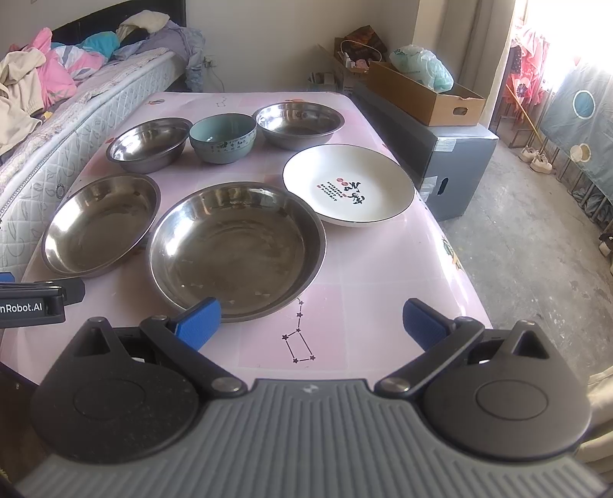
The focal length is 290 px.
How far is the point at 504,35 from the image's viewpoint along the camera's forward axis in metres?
0.81

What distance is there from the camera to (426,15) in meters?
1.04

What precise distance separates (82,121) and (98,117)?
0.11 m

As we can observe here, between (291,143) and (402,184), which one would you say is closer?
(402,184)

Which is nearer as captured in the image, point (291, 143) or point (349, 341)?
point (349, 341)

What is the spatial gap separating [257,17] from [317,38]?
42.9 cm

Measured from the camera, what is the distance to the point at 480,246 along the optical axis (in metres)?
1.02

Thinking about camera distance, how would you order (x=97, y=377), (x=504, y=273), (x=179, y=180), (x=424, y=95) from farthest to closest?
(x=504, y=273) > (x=424, y=95) > (x=179, y=180) > (x=97, y=377)

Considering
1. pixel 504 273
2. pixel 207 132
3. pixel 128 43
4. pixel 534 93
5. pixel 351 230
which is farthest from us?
pixel 534 93

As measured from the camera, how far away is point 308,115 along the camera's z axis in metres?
0.52

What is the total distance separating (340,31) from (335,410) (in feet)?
6.76

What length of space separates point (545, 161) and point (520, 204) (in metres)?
0.76

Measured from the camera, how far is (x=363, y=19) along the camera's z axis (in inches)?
58.35

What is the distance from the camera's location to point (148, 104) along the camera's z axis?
64.2 centimetres

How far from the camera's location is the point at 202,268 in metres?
0.30

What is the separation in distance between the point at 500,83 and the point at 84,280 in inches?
61.96

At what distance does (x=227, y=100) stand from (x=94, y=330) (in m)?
0.72

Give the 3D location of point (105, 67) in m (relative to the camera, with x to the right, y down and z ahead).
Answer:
(-1.065, -0.873, 1.006)

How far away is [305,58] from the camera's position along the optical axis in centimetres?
168.6

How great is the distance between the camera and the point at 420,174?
2.890ft

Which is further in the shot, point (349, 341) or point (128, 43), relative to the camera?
point (128, 43)

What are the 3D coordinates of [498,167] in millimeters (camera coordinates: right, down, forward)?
(1188, -431, 1504)

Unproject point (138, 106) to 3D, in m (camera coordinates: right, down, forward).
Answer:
(-0.477, -0.356, 0.630)
